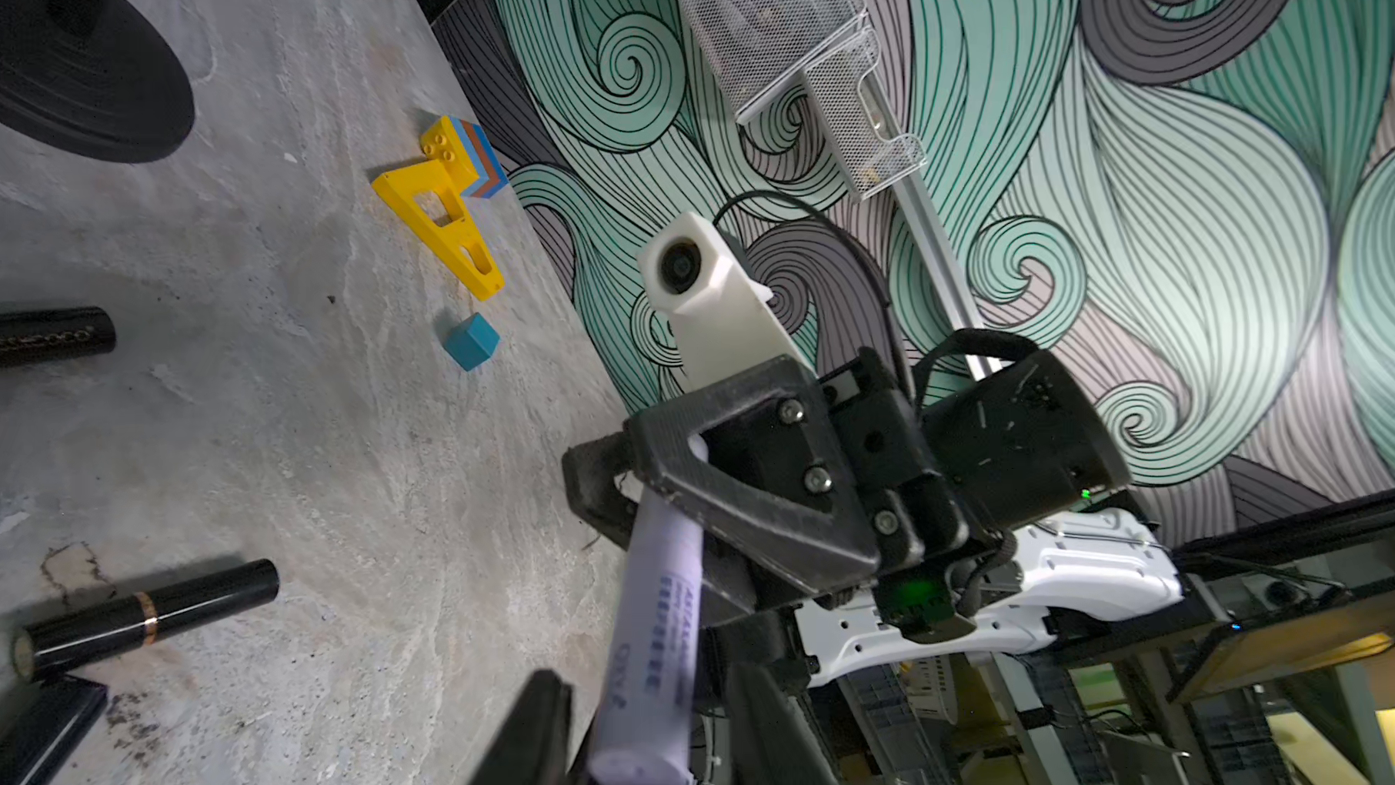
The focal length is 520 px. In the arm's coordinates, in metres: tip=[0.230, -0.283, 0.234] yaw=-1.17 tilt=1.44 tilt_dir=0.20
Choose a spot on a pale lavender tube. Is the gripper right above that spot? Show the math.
Pale lavender tube: pixel (657, 616)
Going straight down, the gripper lands at: (647, 692)
Error right in the picture ≈ -0.006 m
Error up in the picture ≈ 0.009 m
Picture right, in the arm's axes = (cos(yaw), sin(yaw)) = (cos(-1.17), sin(-1.17)) = (0.390, -0.921)
Picture up, in the arm's axes = (-sin(yaw), cos(yaw)) = (0.921, 0.390)
Move = error right × picture right + error up × picture up = -0.006 × (0.390, -0.921) + 0.009 × (0.921, 0.390) = (0.006, 0.009) m
Target = tip + move = (0.230, -0.283) + (0.006, 0.009) = (0.236, -0.274) m
Distance to move = √(0.006² + 0.009²) = 0.011 m
Lined up (within 0.02 m)? 0.011 < 0.02, so yes
